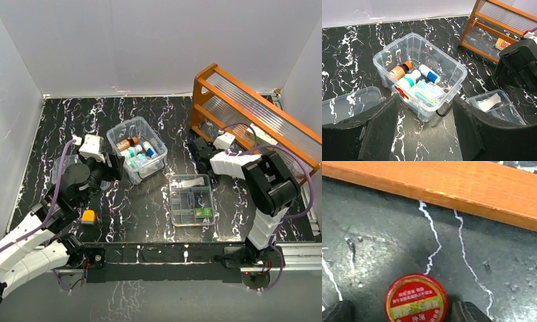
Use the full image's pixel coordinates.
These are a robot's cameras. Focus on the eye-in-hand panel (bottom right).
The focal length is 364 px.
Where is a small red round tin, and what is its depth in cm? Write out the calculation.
Location: (415, 305)
Opposite edges: (385, 305), (448, 305)
Span in pixels = 448 - 385 = 63 px
True span ≈ 2.5 cm
Distance from the camera = focal length × true span / span in pixels = 364 × 2.5 / 63 = 14.4 cm
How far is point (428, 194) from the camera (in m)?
0.134
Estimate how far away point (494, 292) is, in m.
0.156
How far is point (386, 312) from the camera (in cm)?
14.8
